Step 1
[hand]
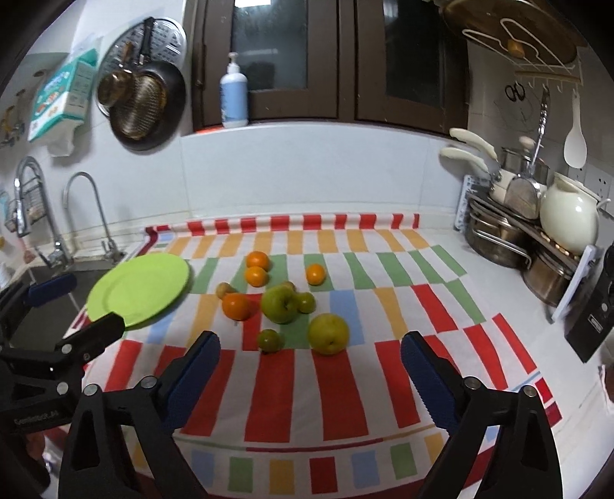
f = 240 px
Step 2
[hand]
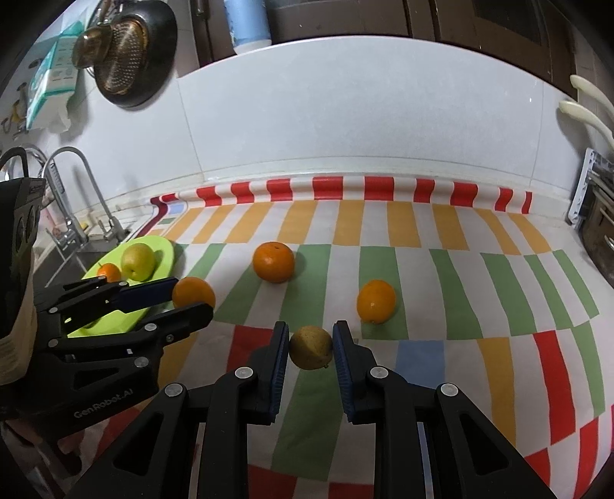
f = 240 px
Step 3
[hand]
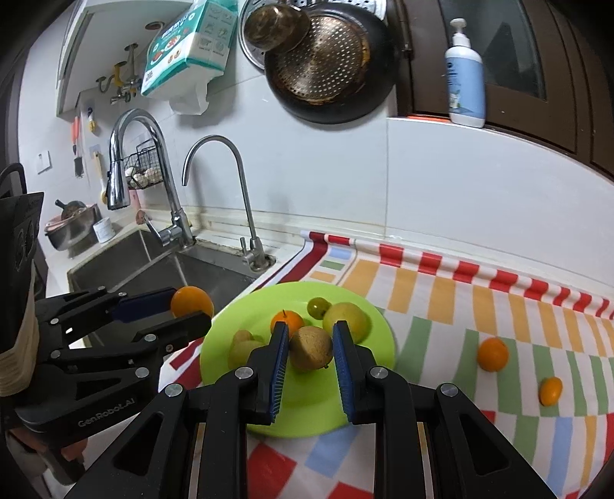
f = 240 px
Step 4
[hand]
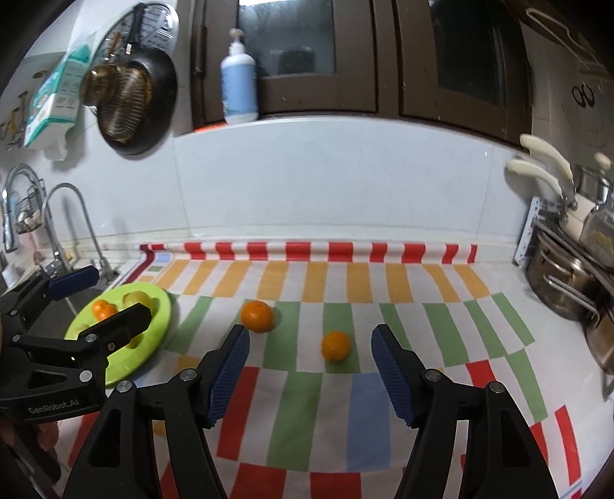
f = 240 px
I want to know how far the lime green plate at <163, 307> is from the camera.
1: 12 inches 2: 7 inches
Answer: 1
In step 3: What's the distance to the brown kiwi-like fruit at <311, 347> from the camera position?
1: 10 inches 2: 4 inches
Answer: 2
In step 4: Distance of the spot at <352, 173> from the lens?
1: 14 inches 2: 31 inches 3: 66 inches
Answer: 1
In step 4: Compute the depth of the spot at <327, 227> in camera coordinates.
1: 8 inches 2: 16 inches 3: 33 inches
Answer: 2
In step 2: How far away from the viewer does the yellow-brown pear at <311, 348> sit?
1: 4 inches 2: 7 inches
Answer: 1
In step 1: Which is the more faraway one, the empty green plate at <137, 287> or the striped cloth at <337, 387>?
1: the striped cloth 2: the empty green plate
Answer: 2
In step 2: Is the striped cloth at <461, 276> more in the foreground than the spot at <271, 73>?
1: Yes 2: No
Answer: 1
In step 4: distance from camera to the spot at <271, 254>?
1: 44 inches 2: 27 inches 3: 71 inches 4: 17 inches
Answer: 4
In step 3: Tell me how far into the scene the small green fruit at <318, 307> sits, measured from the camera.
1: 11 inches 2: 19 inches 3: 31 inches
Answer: 1
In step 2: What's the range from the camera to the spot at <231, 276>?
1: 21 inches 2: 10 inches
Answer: 2
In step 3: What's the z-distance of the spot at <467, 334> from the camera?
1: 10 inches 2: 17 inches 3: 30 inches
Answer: 1
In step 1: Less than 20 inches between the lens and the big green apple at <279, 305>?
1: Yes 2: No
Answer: 1
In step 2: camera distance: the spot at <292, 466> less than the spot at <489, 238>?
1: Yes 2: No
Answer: 1
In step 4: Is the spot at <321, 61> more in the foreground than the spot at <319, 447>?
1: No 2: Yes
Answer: 1
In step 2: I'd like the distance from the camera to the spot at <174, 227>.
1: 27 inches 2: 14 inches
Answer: 2
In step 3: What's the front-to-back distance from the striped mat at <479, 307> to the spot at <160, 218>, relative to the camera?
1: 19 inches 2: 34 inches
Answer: 1
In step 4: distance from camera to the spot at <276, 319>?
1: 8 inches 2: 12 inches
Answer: 2
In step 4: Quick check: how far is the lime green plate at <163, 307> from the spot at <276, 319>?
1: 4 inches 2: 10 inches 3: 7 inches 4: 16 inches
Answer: 3
